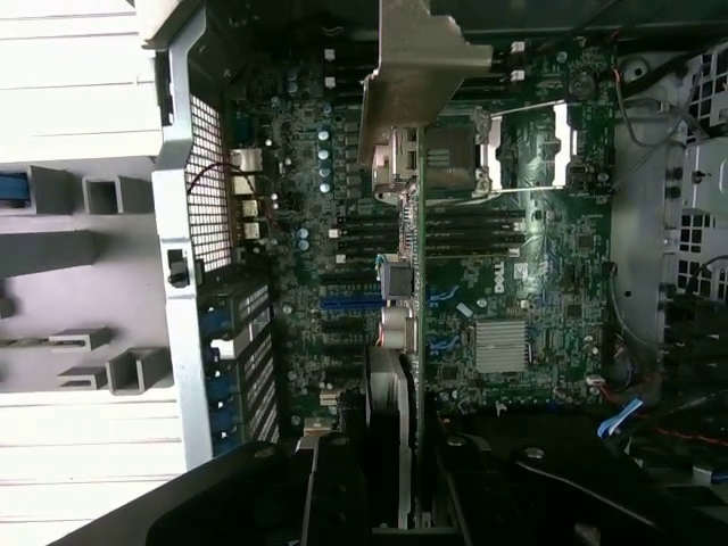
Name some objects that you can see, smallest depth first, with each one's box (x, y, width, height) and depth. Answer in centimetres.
blue plastic part: [206, 377, 31, 25], 26.8 cm
blue plastic part: [199, 309, 33, 27], 26.8 cm
blue plastic part: [209, 407, 29, 26], 26.9 cm
blue plastic part: [213, 438, 27, 18], 27.2 cm
blue plastic part: [597, 398, 46, 40], 29.3 cm
blue plastic part: [233, 111, 21, 36], 35.4 cm
blue plastic part: [430, 336, 31, 15], 37.3 cm
green motherboard: [234, 41, 381, 391], 37.6 cm
silver heat sink: [475, 321, 55, 52], 37.7 cm
blue plastic part: [320, 295, 66, 16], 37.7 cm

